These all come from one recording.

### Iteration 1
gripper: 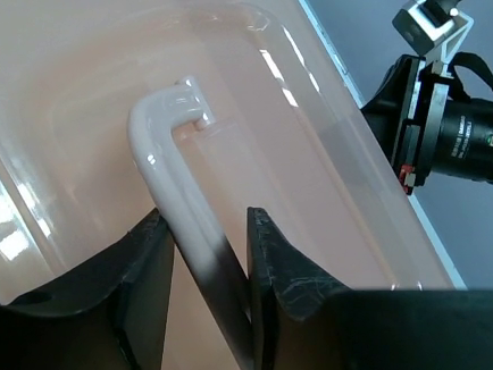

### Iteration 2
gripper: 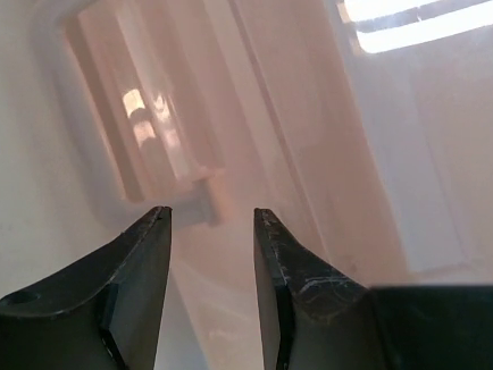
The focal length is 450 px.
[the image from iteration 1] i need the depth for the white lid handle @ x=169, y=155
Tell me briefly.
Its depth is about 132 millimeters.
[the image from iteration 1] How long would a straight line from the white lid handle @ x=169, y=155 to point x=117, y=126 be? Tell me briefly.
About 109 millimeters.
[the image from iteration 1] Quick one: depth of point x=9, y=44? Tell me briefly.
The depth is 207 millimeters.
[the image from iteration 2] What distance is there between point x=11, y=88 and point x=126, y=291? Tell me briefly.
Somewhere around 220 millimeters.
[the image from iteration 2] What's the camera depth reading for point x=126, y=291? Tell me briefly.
It's roughly 90 millimeters from the lens.
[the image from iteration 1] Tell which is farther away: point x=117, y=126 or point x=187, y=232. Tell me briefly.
My answer is point x=117, y=126.
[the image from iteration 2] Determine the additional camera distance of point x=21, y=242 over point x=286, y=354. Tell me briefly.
I'd say 166 millimeters.
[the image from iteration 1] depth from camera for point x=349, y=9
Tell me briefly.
Around 592 millimeters.
